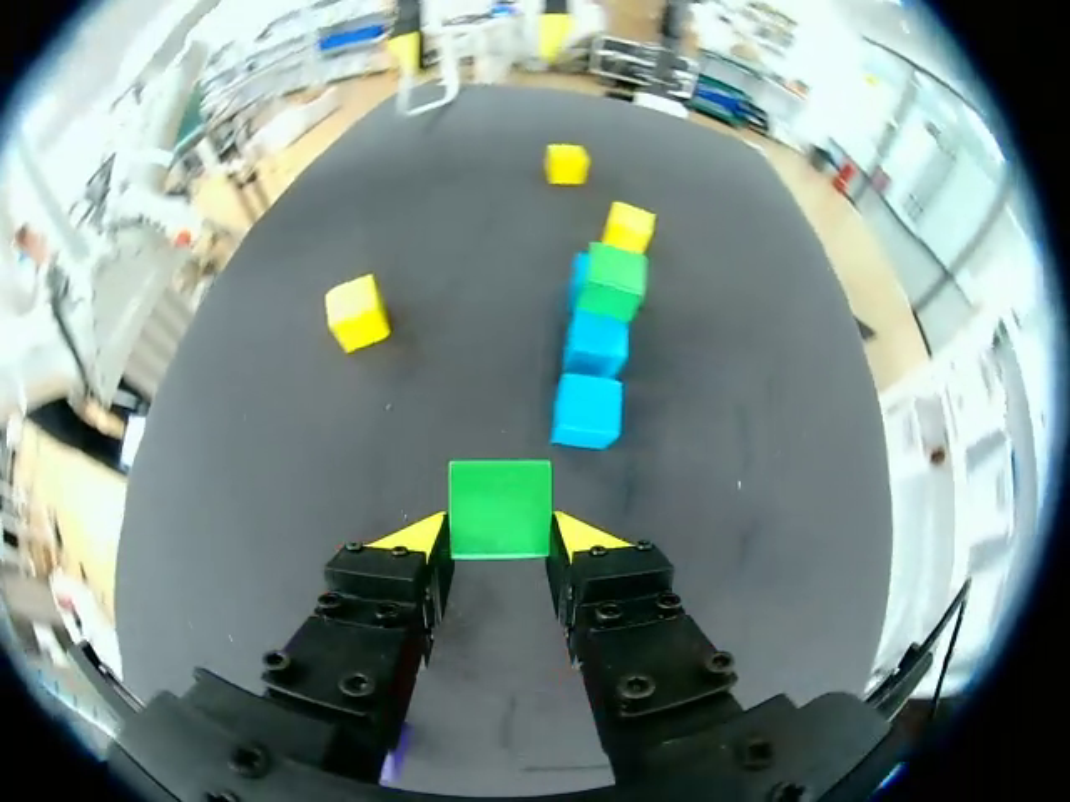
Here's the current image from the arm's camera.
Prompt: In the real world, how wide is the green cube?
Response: Around 1.2 inches across.

